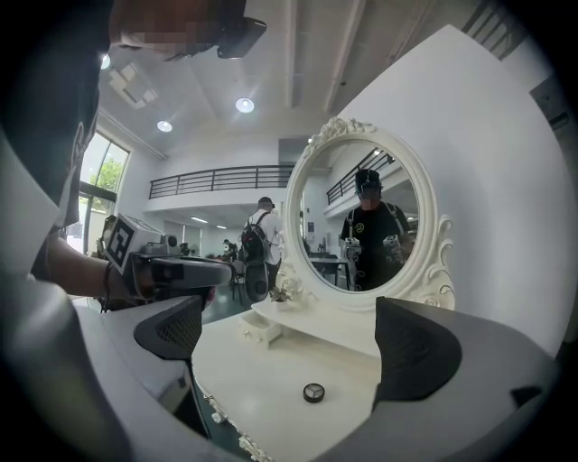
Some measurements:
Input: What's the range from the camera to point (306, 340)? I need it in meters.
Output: 0.40
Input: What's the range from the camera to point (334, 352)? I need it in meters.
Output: 0.33
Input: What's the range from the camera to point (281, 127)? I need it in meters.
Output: 2.60
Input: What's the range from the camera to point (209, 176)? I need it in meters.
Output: 2.64
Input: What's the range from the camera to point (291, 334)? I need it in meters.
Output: 0.43
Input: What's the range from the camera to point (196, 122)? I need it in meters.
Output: 2.35
